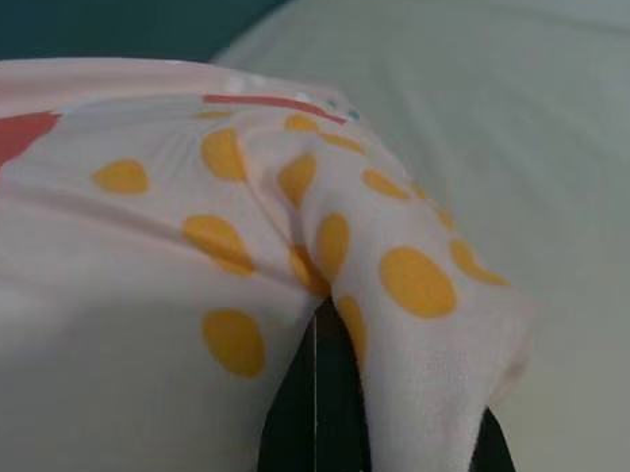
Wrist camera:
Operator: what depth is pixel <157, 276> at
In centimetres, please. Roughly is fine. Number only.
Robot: 10
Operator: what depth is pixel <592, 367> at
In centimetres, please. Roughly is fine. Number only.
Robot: 40
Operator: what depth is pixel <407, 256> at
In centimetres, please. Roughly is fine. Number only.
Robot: 8
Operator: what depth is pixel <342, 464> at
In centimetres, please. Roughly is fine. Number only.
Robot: 6
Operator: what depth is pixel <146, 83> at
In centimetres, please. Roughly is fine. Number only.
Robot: 18
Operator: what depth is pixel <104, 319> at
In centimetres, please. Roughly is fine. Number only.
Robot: 9
